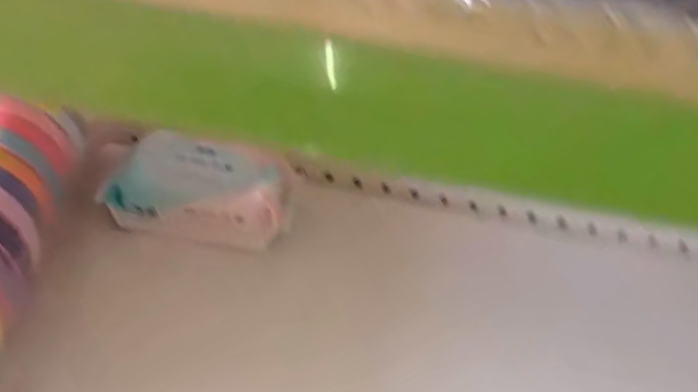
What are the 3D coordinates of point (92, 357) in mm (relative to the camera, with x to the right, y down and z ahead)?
(-184, 115, 504)

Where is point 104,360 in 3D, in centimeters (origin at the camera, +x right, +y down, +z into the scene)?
(-17.8, 11.9, 51.2)

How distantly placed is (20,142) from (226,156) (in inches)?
6.12

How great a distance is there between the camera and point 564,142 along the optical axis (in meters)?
0.202

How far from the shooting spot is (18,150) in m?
0.455

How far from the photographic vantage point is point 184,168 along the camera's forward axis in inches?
21.63

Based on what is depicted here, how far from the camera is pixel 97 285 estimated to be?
1.646ft

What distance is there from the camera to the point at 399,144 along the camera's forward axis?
0.667 ft

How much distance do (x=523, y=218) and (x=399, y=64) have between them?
479 mm

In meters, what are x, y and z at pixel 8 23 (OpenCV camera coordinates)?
(-0.101, -0.051, 0.212)

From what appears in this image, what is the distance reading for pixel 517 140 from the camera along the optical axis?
20.1cm

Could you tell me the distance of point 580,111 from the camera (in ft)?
0.657

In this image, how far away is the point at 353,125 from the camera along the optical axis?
203mm

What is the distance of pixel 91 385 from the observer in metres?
0.502

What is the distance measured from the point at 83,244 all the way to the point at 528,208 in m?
0.368

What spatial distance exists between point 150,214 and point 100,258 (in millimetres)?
52
